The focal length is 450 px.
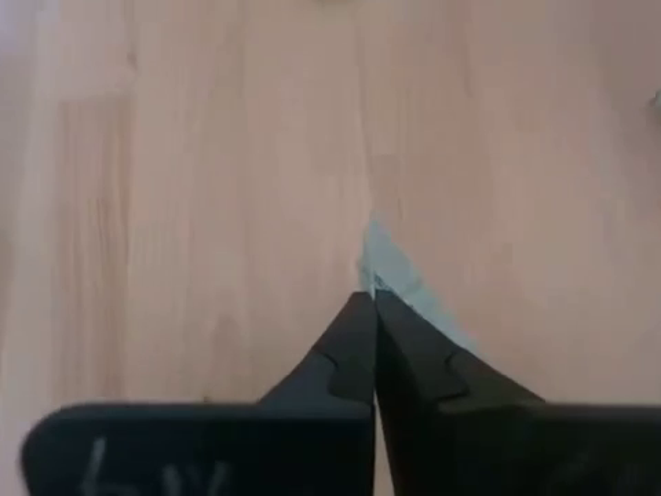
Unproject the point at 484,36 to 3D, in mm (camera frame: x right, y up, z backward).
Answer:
(65, 90, -190)

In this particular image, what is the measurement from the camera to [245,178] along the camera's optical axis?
7.00 inches

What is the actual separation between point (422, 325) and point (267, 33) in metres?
0.162

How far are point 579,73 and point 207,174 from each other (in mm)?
156

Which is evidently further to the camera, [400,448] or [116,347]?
[116,347]

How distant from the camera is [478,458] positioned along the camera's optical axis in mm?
48

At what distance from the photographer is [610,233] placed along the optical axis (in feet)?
0.536

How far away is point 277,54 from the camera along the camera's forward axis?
19.3cm

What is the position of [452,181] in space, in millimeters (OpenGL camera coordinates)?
(47, 26, -172)

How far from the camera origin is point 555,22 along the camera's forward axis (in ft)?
0.624

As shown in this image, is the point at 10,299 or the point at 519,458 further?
the point at 10,299

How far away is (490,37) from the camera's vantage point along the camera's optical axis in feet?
0.622

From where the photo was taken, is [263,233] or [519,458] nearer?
[519,458]

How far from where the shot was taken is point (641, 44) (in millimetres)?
185

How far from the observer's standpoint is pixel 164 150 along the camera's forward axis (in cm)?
18.3

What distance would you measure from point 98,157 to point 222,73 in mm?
63

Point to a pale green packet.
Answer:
[401, 287]

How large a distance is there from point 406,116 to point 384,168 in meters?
0.025
